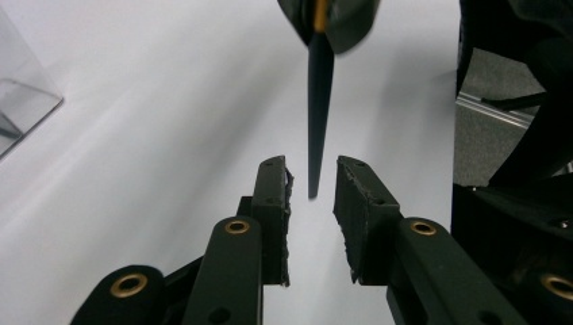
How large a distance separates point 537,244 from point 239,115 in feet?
1.088

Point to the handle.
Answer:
(319,102)

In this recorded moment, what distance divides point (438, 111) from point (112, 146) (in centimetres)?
28.4

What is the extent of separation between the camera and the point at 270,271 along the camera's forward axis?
0.257 feet

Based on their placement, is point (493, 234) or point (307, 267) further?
point (493, 234)

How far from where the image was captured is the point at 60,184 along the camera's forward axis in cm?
19.5

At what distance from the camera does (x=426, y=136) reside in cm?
26.1

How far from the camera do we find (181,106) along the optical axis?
0.800ft

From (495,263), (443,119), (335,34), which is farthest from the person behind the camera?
(495,263)

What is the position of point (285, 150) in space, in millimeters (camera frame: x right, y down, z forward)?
(-1, -9, 233)

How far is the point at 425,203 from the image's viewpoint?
22.3 cm

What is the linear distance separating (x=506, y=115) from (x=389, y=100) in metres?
1.318

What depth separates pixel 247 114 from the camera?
0.248m

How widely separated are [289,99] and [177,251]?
0.155 metres

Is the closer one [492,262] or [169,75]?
[169,75]

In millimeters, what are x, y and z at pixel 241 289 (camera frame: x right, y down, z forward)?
(-8, 23, 53)

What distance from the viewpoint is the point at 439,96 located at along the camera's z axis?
11.50 inches

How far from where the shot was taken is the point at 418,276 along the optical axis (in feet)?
0.201
